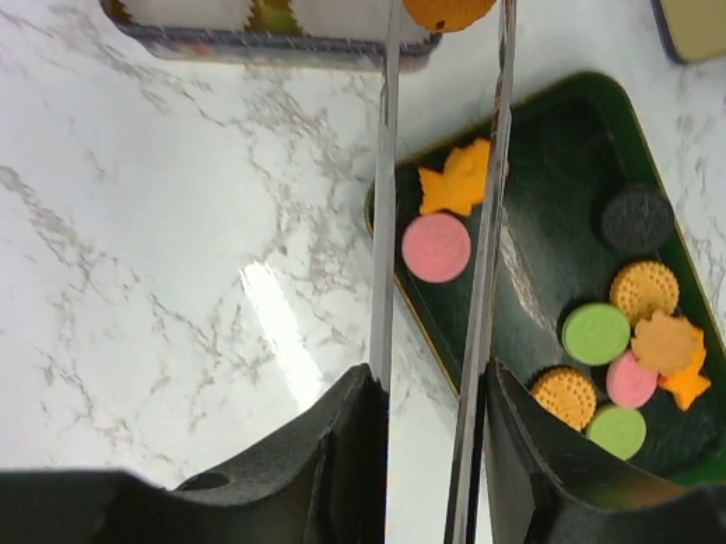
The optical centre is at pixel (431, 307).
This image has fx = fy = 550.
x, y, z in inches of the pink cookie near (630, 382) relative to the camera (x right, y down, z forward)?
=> (5.4, 2.1, 14.9)
